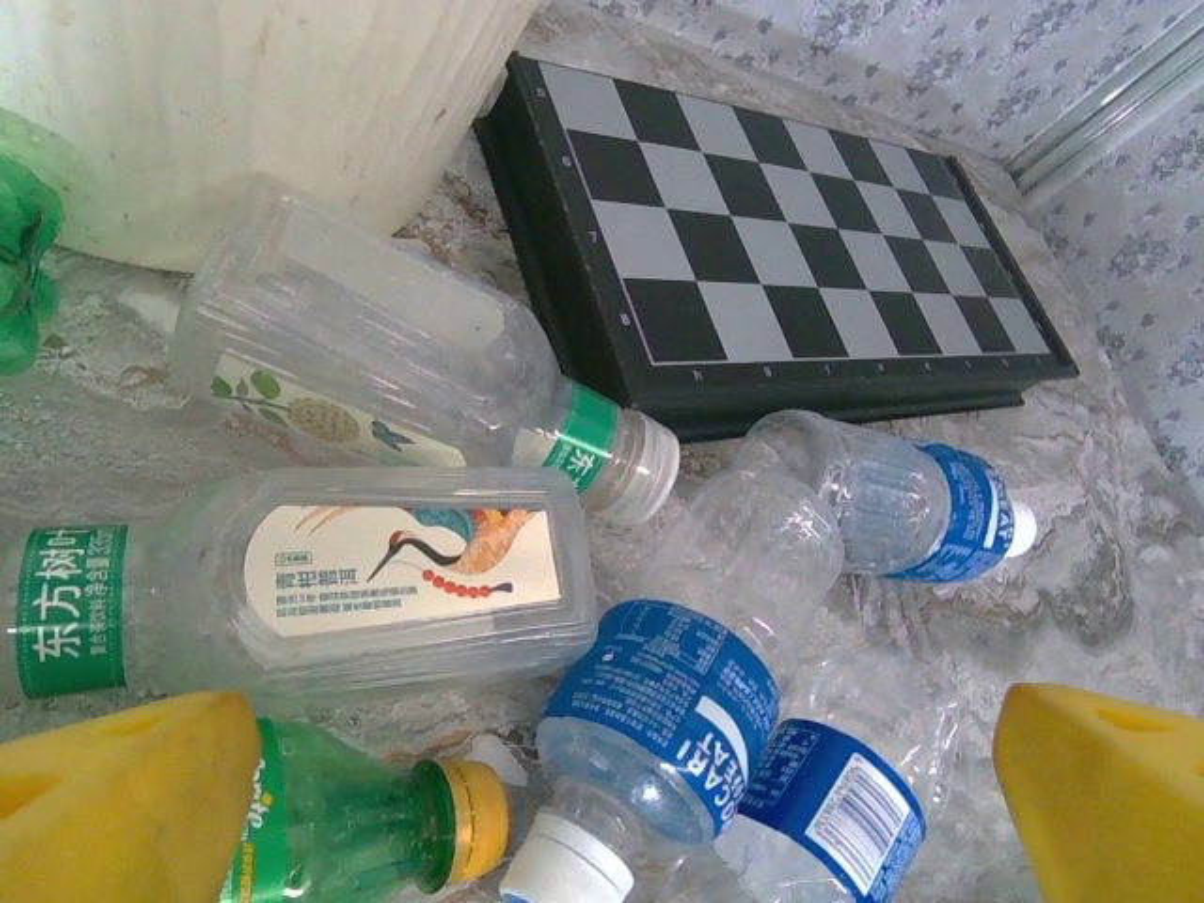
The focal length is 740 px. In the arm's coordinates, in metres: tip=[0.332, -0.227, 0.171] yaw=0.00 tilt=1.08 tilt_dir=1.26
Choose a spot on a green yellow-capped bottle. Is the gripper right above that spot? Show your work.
Green yellow-capped bottle: pixel (348, 836)
Where the gripper would land: (388, 811)
Gap right in the image ~ -0.009 m
Gap up in the image ~ -0.007 m
Image right, in the arm's axes = (cos(yaw), sin(yaw)) = (cos(0.00), sin(0.00)) = (1.000, 0.000)
Image up, in the arm's axes = (-sin(yaw), cos(yaw)) = (0.000, 1.000)
Move = gap right * image right + gap up * image up = -0.009 * (1.000, 0.000) + (-0.007) * (0.000, 1.000) = (-0.009, -0.007) m
Goal = tip + move = (0.332, -0.227) + (-0.009, -0.007) = (0.323, -0.234) m
Distance to move = sqrt((-0.009)**2 + (-0.007)**2) = 0.011 m
Lined up (within 0.02 m)? 0.011 < 0.02, so yes
